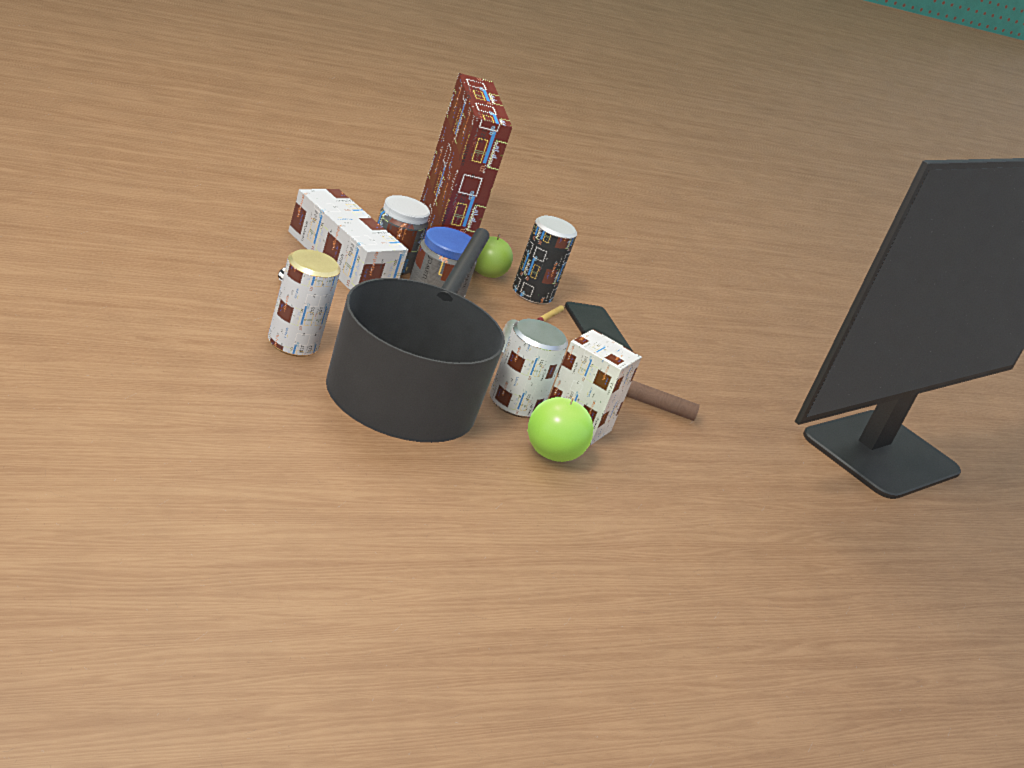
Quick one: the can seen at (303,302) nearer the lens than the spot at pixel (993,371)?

yep

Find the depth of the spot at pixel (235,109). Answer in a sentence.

Seen from the camera, the spot at pixel (235,109) lies at a depth of 2.35 metres.

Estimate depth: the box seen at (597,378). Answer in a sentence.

The estimated depth of the box seen at (597,378) from the camera is 1.70 metres.

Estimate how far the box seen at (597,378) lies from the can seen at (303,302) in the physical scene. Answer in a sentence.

Between the can seen at (303,302) and the box seen at (597,378), the distance is 0.38 metres.

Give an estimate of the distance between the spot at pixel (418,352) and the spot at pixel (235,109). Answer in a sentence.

The spot at pixel (418,352) and the spot at pixel (235,109) sit about 0.81 metres from each other.

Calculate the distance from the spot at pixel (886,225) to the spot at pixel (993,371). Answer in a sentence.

As the crow flies, the spot at pixel (886,225) to the spot at pixel (993,371) is 0.96 metres.

